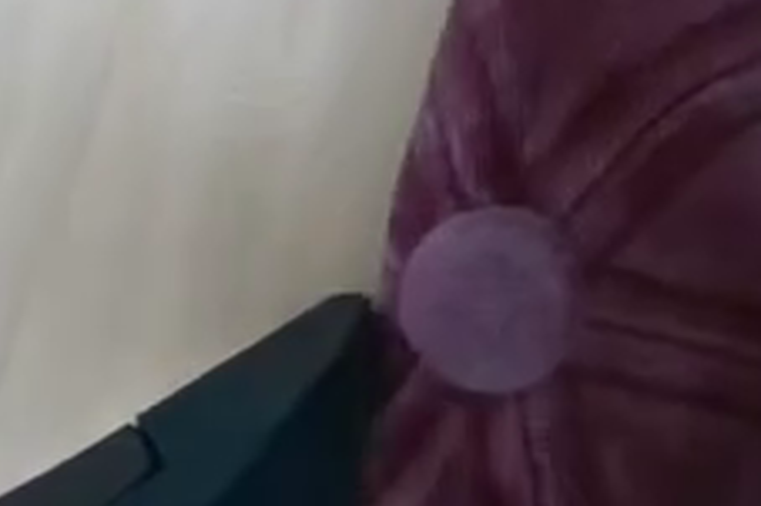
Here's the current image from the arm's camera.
Give me the width of the little top button, please. [centimetres] Just the number.
Answer: 1.6
